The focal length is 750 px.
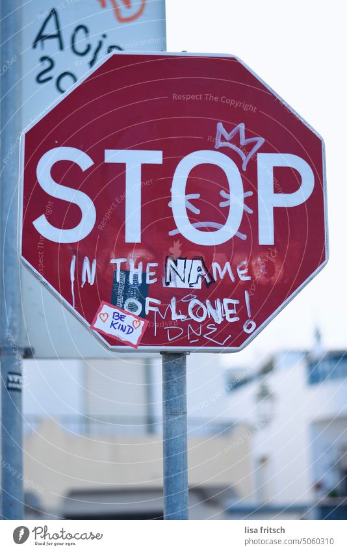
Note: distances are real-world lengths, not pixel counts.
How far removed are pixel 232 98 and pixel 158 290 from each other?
22.2 inches

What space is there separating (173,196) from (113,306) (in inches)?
12.9

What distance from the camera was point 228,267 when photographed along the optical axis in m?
1.86

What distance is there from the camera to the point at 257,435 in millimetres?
27391

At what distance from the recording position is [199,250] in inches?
73.3

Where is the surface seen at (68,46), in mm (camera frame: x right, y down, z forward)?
(-467, -1022, 3342)

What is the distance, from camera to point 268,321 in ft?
5.94

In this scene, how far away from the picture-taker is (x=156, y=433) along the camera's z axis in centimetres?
1927

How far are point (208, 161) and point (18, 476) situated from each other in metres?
1.86

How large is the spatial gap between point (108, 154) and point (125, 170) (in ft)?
0.20

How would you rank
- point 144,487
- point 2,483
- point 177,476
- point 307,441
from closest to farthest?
1. point 177,476
2. point 2,483
3. point 144,487
4. point 307,441

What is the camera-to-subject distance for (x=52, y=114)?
6.25 feet

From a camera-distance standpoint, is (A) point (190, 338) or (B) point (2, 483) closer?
(A) point (190, 338)

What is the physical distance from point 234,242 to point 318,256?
213 mm

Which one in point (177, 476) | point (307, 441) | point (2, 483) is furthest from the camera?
point (307, 441)

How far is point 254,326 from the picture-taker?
1812mm

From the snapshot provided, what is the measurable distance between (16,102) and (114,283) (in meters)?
1.86

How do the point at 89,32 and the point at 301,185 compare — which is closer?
the point at 301,185

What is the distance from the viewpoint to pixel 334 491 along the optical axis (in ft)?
64.6

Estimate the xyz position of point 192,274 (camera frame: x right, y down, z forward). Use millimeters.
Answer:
(47, -5, 1836)

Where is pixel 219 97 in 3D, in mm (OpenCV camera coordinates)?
(123, -472, 1981)

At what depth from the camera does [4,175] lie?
11.2 feet

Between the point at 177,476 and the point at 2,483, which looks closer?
the point at 177,476
